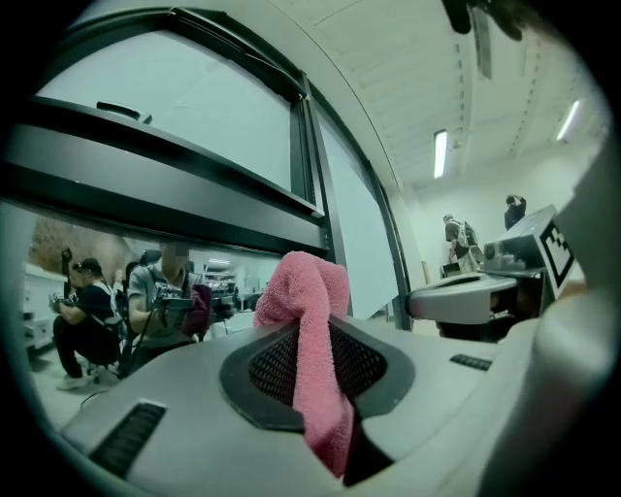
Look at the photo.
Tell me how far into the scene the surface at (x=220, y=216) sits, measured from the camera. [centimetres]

18.1 cm.

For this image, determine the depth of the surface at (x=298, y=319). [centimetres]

9.7 cm.

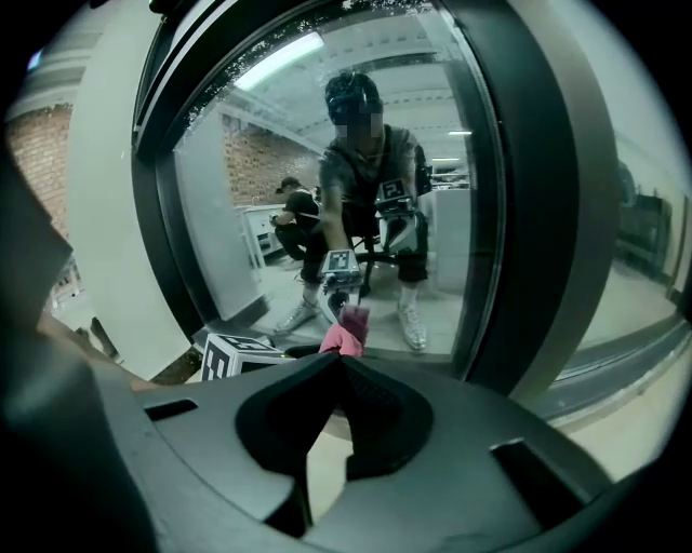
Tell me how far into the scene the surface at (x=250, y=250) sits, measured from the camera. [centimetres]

173.2 cm.

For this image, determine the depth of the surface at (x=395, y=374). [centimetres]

7.4 cm.

